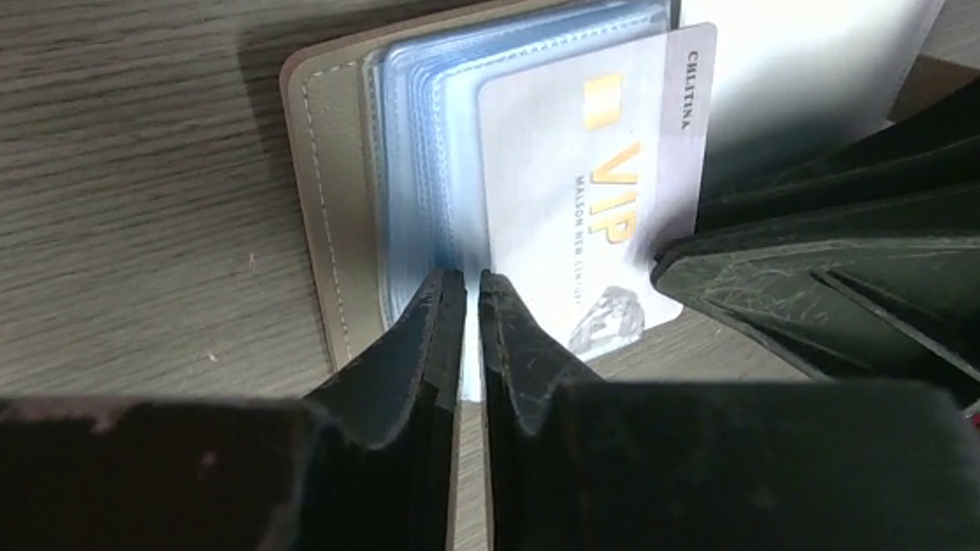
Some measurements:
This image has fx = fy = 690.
which direction does the pale grey-white credit card need to go to line up with the gripper, right or left as seen in the picture? -> left
What sideways direction in this view does the card holder at column 327, row 104 need to be moved for it to be in line with the gripper? -> right
Assess: does a 4 cm forward motion of the gripper leave the fingertips short of the pale grey-white credit card? Write 1 for yes and 0 for no. -> 0
